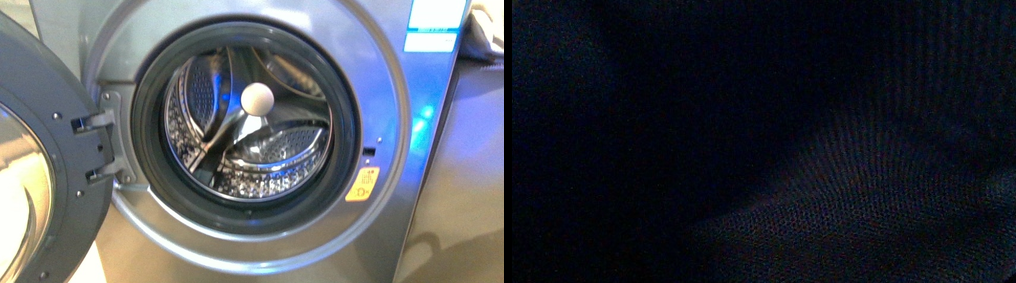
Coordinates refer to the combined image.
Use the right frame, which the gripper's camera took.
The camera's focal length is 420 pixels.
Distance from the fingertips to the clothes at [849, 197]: 0.02 m.
